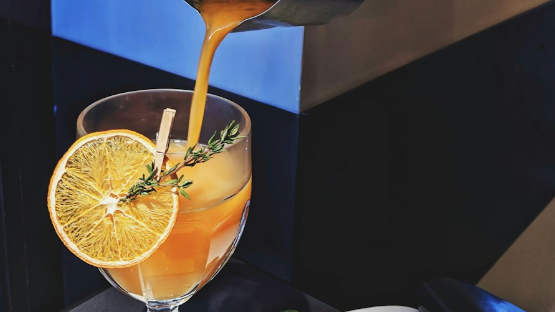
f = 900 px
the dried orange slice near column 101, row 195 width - 6 cm
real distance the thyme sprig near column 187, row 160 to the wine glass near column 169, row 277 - 6 cm
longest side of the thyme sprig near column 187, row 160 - 6 cm
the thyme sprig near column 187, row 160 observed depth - 37 cm
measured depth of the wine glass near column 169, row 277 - 39 cm
